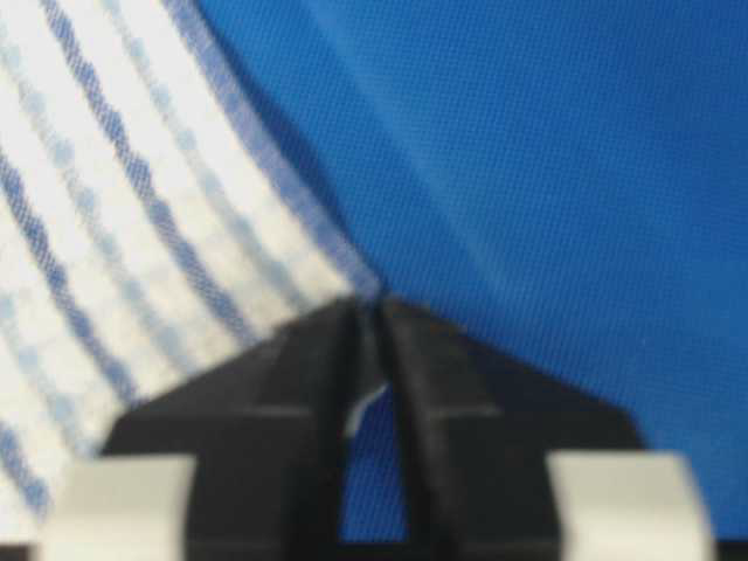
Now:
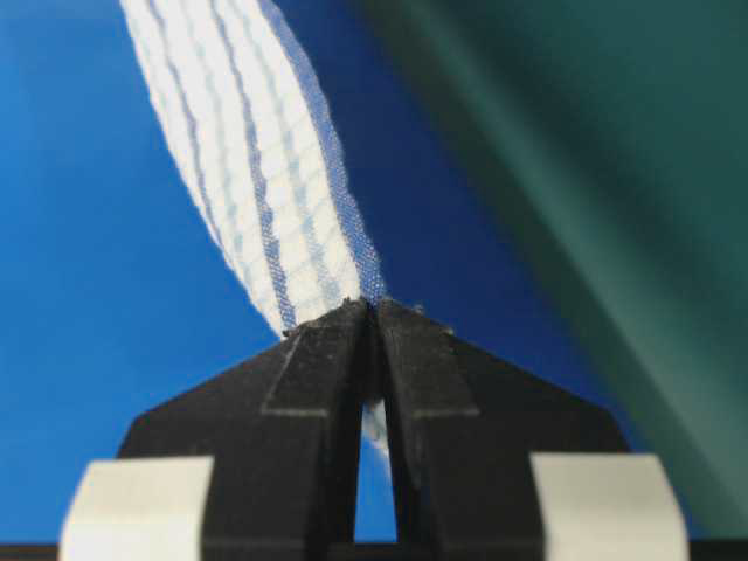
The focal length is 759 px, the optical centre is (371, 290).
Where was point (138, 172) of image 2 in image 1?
out of view
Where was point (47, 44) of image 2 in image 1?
out of view
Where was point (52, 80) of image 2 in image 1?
out of view
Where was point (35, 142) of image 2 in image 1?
out of view
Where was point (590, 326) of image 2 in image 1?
out of view
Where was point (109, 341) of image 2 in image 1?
out of view
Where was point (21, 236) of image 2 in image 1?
out of view
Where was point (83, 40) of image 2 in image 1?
out of view
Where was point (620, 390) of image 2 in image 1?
out of view
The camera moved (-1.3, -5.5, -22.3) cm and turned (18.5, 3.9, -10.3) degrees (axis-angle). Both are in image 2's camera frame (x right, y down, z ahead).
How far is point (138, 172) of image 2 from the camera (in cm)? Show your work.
Same point in image 1: out of view, so can't triangulate
Depth ≈ 44.5 cm
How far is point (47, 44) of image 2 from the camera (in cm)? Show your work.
Same point in image 1: out of view, so can't triangulate
Depth ≈ 47.7 cm
